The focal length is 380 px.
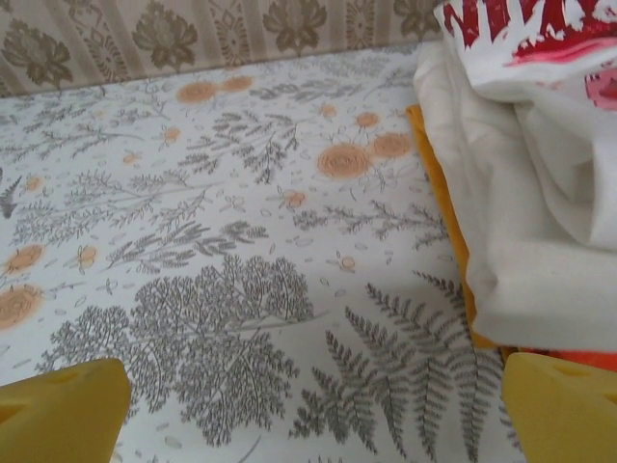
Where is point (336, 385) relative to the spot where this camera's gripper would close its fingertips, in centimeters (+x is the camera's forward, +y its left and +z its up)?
(9.3, -1.1, -4.1)

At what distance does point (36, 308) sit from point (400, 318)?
0.718 ft

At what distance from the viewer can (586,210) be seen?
11.4 centimetres

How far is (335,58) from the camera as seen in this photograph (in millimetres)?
389

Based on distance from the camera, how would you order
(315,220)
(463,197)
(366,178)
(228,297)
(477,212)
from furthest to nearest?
(366,178)
(315,220)
(228,297)
(463,197)
(477,212)

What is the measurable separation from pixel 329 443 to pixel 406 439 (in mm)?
35

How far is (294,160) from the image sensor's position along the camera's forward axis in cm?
29.4

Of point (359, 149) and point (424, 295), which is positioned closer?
point (424, 295)

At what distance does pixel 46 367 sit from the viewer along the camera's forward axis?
0.669ft

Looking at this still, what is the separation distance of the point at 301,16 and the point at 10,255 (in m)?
0.346

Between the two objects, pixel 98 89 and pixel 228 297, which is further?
pixel 98 89

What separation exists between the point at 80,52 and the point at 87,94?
0.059 metres

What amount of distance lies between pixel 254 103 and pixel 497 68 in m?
0.223

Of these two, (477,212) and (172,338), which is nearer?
(477,212)

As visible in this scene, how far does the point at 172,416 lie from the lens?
0.183m

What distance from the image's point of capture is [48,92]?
0.432m

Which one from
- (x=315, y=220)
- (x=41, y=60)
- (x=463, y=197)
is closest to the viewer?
(x=463, y=197)

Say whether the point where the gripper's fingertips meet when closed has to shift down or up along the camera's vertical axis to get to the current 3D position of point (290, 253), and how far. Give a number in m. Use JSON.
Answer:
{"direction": "up", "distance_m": 0.022}

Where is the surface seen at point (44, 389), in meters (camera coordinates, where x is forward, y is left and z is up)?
(0.074, 0.053, -0.032)

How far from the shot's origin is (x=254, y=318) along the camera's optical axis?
212 millimetres

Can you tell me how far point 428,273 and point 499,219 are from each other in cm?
9.0

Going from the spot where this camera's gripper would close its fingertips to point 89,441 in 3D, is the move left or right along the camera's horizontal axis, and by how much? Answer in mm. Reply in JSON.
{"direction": "left", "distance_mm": 48}

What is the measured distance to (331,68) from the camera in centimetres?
37.7

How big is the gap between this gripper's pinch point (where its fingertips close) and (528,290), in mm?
82

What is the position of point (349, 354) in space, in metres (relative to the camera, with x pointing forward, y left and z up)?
(0.195, -0.020, -0.064)

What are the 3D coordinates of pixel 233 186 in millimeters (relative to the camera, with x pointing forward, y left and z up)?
(281, 58, 33)

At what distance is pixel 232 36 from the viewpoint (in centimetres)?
40.8
